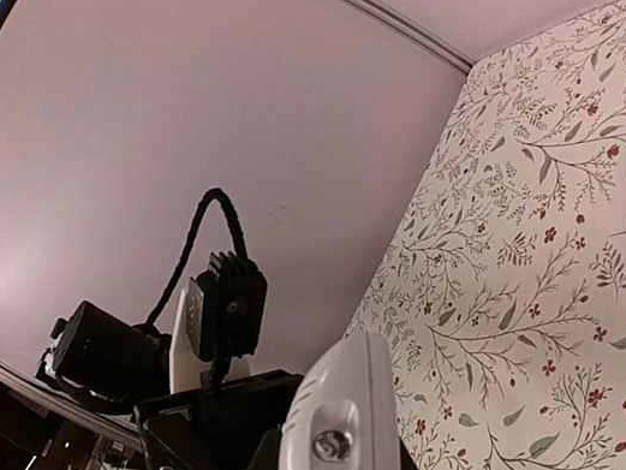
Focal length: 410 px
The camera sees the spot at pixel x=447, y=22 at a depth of 67.8 cm.
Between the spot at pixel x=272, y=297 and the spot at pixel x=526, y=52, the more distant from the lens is the spot at pixel x=272, y=297.
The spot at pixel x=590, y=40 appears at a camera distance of 38.9 cm.
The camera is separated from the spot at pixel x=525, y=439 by 27.5 cm.
